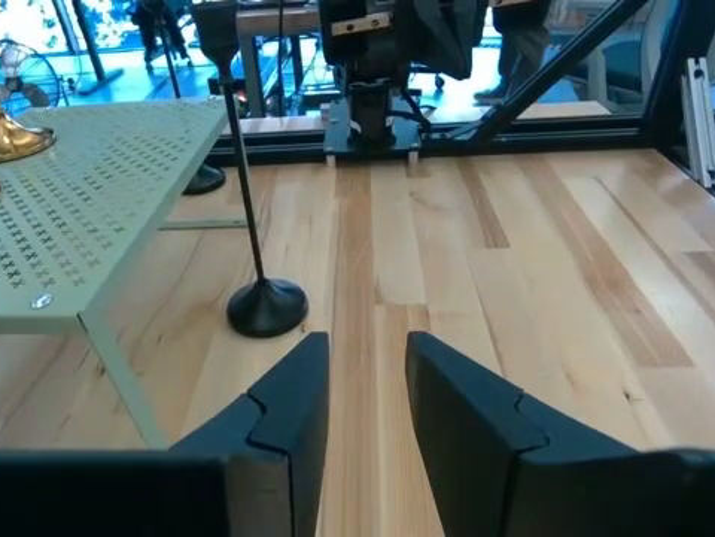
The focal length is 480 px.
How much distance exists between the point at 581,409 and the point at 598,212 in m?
0.284

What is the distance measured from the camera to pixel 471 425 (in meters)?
0.071

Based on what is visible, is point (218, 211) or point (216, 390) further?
point (218, 211)

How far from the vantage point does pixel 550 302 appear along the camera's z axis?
425mm

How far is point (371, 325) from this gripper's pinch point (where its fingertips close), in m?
0.300

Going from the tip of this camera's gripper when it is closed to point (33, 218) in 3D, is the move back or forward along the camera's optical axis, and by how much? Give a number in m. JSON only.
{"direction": "forward", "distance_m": 0.177}

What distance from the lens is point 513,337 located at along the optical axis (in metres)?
0.391

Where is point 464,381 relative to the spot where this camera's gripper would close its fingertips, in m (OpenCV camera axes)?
(0.014, -0.002, -0.030)

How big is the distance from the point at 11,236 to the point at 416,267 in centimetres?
33.1

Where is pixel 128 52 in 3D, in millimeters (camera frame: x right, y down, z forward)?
(-1743, -1640, 3557)

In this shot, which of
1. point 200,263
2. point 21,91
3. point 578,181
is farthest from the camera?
point 21,91

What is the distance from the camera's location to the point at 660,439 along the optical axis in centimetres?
31.4

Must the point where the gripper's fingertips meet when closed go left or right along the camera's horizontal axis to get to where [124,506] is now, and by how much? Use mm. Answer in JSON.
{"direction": "left", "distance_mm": 20}

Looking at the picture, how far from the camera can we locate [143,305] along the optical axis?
0.441m

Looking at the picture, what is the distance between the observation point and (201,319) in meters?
0.423

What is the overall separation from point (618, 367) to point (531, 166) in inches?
13.79

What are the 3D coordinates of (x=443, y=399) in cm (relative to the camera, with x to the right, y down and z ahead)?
(1.4, 2.2, 8.2)

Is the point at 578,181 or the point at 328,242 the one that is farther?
the point at 578,181

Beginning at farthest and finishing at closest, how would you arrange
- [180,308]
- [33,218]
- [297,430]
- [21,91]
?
[21,91] → [180,308] → [33,218] → [297,430]

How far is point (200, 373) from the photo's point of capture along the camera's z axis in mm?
371

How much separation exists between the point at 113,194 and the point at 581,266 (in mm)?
405

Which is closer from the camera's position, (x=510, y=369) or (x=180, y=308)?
(x=510, y=369)

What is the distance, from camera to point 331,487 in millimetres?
293

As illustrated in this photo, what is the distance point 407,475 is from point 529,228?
1.039ft

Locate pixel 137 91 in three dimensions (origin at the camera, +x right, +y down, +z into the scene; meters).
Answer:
(-1.581, -1.269, 3.365)

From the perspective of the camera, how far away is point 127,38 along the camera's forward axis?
3509 mm
